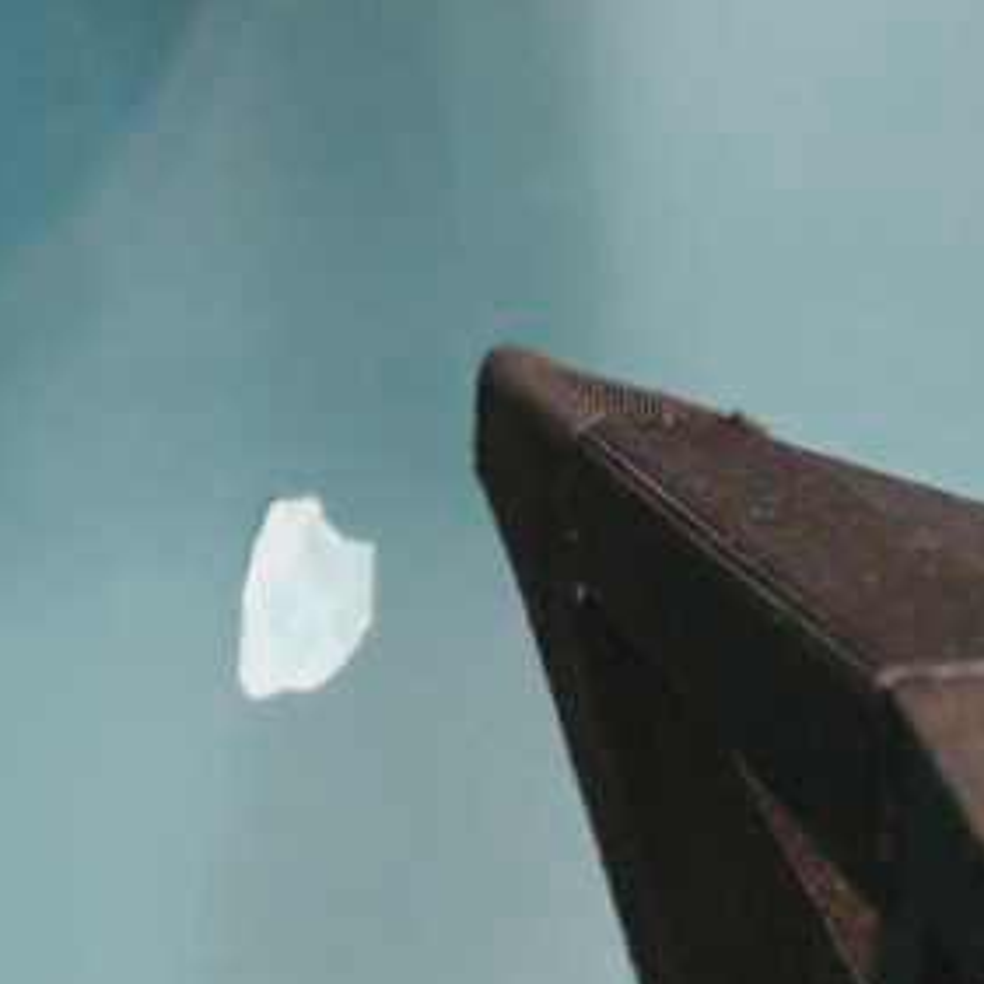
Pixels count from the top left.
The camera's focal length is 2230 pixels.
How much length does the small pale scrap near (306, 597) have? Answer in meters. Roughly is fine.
0.02 m
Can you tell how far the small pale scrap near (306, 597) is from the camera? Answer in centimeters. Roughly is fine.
20 cm
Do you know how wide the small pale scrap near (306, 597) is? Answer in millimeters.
12 mm
